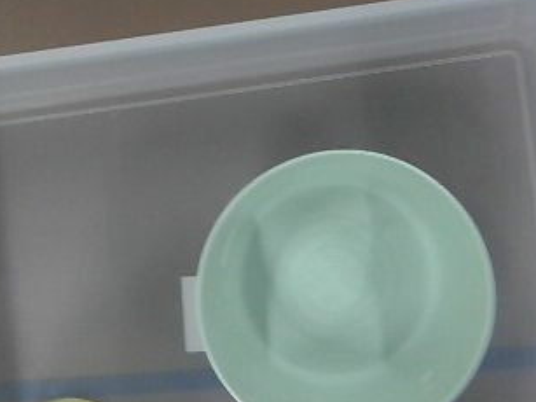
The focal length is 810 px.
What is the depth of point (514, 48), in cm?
37.4
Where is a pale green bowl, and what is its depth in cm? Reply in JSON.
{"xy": [344, 284], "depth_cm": 37.0}
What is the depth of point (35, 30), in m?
0.386
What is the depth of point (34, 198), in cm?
38.0
